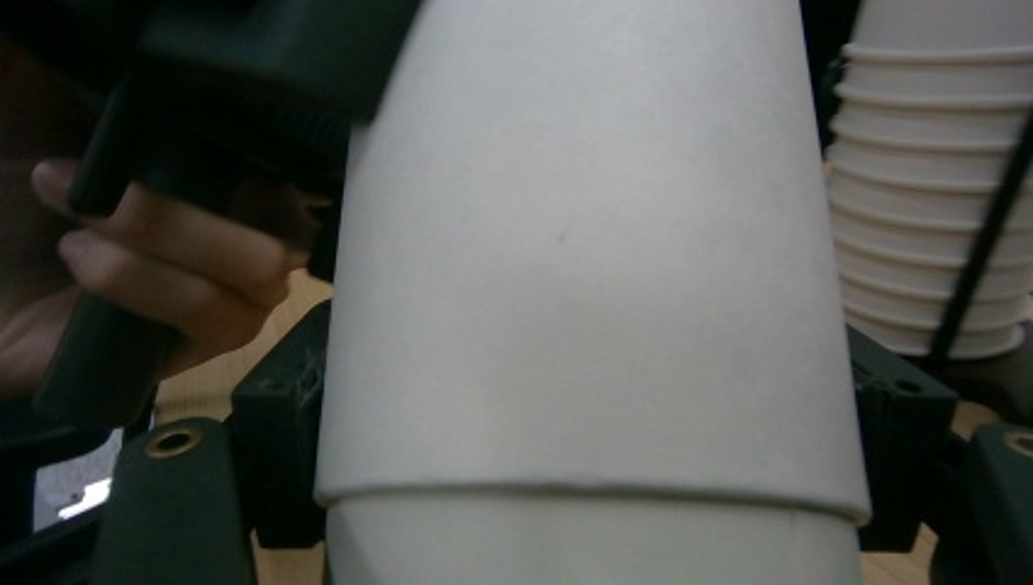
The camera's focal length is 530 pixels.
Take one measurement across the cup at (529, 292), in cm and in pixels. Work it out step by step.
Physical span: about 6.1 cm
Edges: (334, 292), (839, 292)
Span in the image = 839 - 334 = 505 px
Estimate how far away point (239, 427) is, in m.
0.065
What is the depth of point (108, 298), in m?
0.127
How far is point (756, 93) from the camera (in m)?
0.061
